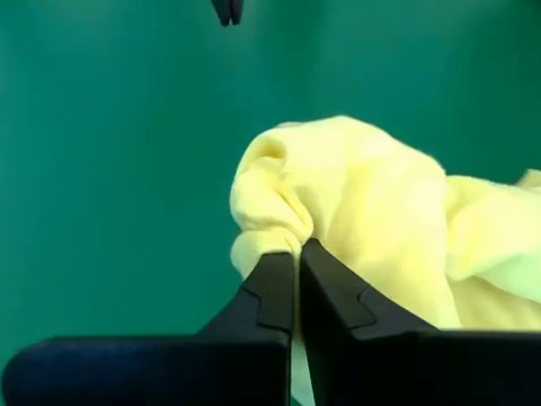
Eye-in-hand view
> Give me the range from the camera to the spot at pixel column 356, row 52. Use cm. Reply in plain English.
Seen from the camera, the spot at pixel column 356, row 52 lies at a depth of 29.9 centimeters.
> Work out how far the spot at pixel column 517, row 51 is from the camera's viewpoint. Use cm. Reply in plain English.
The spot at pixel column 517, row 51 sits 31.0 centimeters from the camera.
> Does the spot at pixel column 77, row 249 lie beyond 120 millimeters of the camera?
Yep
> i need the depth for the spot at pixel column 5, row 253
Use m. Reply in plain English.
Seen from the camera, the spot at pixel column 5, row 253 lies at a depth of 0.202 meters.
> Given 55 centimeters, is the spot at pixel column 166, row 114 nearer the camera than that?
Yep
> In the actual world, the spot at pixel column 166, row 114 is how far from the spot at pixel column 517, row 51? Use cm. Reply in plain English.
From the spot at pixel column 166, row 114 to the spot at pixel column 517, row 51 it is 29.1 centimeters.
